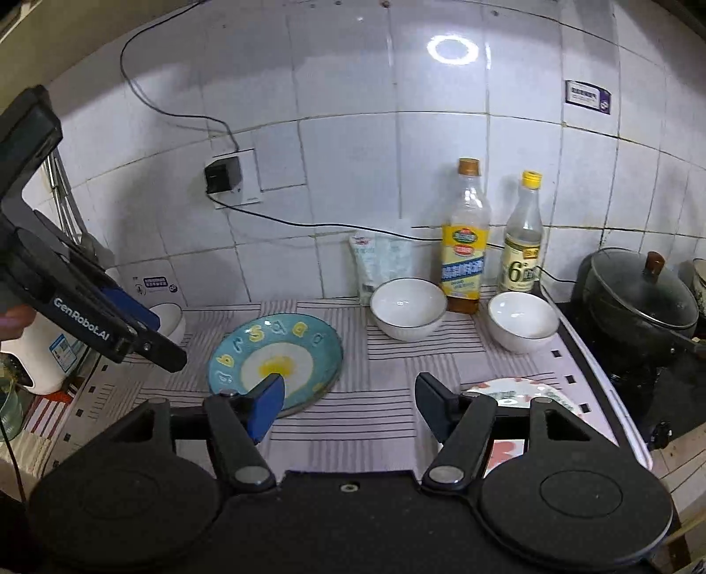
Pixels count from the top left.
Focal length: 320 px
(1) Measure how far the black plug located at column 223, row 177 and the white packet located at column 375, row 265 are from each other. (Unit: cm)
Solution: 27.5
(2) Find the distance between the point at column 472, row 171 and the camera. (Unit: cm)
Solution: 42.2
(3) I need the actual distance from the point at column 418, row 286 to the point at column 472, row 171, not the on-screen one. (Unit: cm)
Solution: 20.4
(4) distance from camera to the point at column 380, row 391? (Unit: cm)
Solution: 42.2
